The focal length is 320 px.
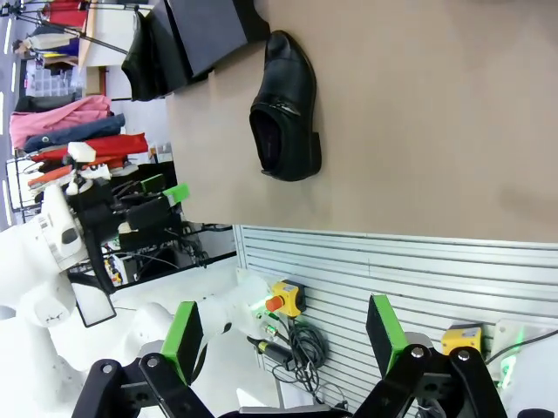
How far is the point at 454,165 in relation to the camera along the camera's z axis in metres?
0.361

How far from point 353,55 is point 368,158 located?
6.39 inches

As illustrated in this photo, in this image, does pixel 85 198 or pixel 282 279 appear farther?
pixel 282 279

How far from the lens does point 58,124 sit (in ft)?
5.165

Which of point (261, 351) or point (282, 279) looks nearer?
point (282, 279)

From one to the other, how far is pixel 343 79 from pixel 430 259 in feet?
1.186

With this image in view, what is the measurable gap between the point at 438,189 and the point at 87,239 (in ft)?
1.574

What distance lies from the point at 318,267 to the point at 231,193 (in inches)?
11.21

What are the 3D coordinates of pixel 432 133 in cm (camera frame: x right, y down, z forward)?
(20.4, -10.9, 37.4)

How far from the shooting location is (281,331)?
88.9 centimetres

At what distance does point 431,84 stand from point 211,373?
1126 millimetres

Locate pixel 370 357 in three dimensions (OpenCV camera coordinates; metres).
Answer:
(0.230, 0.353, 0.712)

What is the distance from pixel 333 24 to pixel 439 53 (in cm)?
18.8

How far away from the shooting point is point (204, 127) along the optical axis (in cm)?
79.3

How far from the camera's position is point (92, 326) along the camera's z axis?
0.891 metres

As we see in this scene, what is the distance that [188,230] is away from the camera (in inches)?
120.41

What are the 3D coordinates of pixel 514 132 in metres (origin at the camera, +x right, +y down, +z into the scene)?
(0.278, -0.099, 0.289)

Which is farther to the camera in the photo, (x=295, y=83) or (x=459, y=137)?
(x=295, y=83)

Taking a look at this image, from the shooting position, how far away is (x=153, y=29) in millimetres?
693

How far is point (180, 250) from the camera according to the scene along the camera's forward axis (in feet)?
10.920

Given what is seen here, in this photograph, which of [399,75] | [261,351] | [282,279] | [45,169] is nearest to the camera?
[399,75]

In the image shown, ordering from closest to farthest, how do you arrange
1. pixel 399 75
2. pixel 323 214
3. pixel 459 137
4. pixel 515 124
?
1. pixel 515 124
2. pixel 459 137
3. pixel 399 75
4. pixel 323 214

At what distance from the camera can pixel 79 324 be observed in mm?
902
